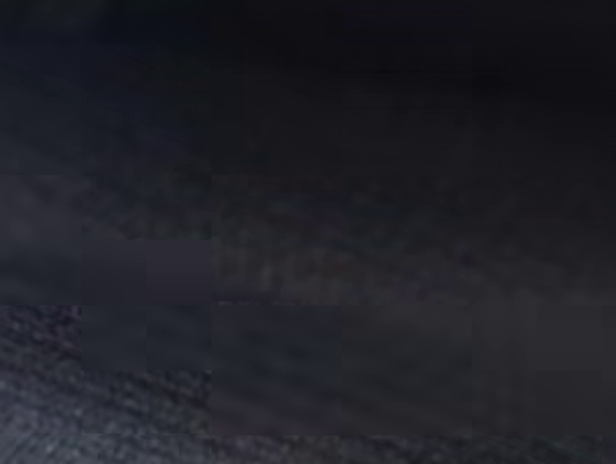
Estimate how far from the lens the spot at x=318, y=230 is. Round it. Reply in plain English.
It's 5 cm away.
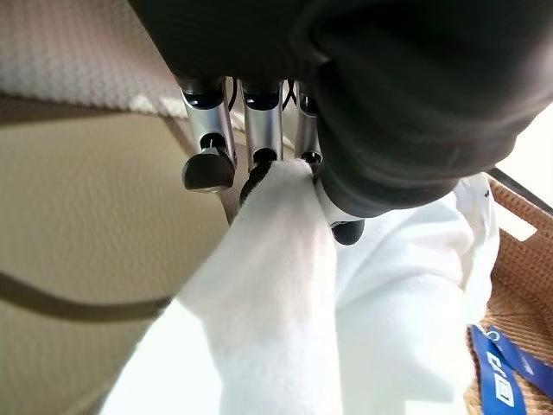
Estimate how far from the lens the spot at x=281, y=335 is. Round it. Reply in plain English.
It's 8 cm away.
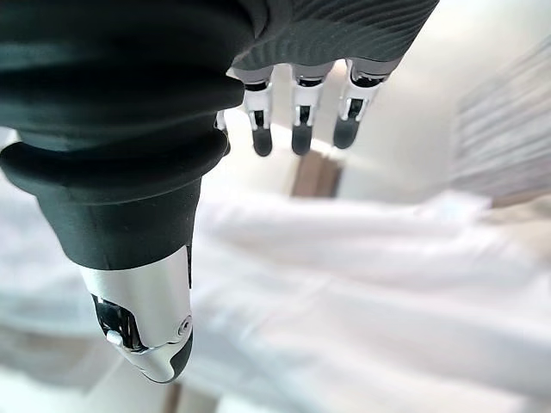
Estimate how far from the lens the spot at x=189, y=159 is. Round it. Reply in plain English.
It's 6 cm away.
